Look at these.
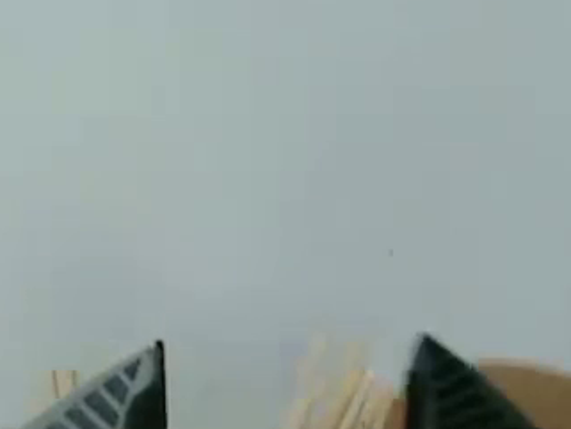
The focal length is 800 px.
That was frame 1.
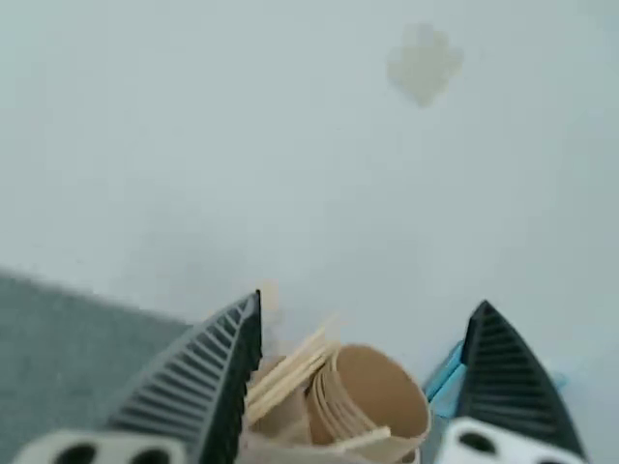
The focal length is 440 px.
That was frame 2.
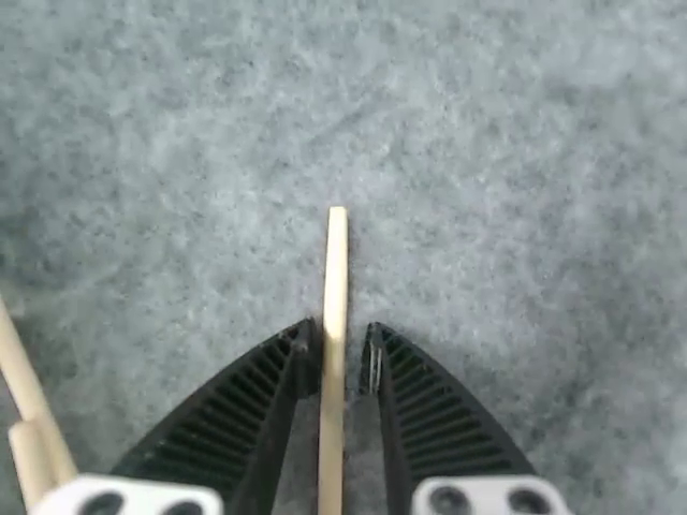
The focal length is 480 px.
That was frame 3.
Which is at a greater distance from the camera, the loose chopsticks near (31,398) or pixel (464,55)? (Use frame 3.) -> That's pixel (464,55).
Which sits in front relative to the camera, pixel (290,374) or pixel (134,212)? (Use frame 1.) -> Pixel (134,212).
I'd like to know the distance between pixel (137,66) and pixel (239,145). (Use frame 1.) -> approx 57 mm
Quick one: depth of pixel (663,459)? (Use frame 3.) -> It's about 123 mm away.
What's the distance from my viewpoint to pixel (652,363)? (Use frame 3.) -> It's 126 mm away.
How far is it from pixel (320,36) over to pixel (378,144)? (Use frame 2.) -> About 113 mm, straight-line.
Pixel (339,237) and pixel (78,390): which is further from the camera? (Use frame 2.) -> pixel (339,237)
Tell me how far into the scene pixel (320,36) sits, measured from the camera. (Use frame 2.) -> 345 mm.
